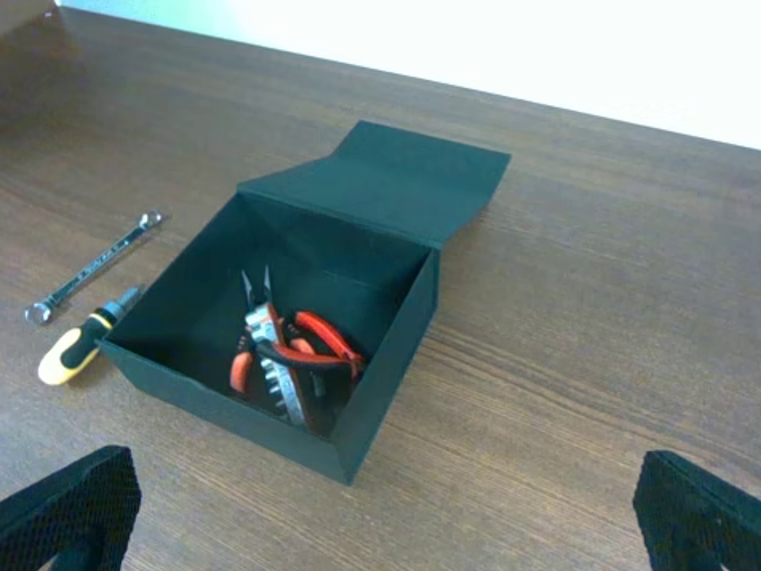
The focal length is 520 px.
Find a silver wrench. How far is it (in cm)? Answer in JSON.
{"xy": [40, 311], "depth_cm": 49.9}
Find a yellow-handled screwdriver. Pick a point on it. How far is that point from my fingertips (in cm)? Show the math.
Where the fingertips would meet: at (384, 476), depth ≈ 9.5 cm
Yellow-handled screwdriver: at (72, 352), depth ≈ 43.8 cm
Forward = object depth − fingertip depth = 43.8 − 9.5 = 34.3 cm
Right of the fingertips ≈ -26.6 cm
Down from the fingertips ≈ 2.2 cm
Straight-line distance = √(forward² + right² + down²) = √(34.3² + (-26.6)² + 2.2²) = 43.5 cm
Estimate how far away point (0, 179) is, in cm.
63.6
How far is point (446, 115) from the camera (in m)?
0.675
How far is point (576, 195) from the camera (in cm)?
56.9
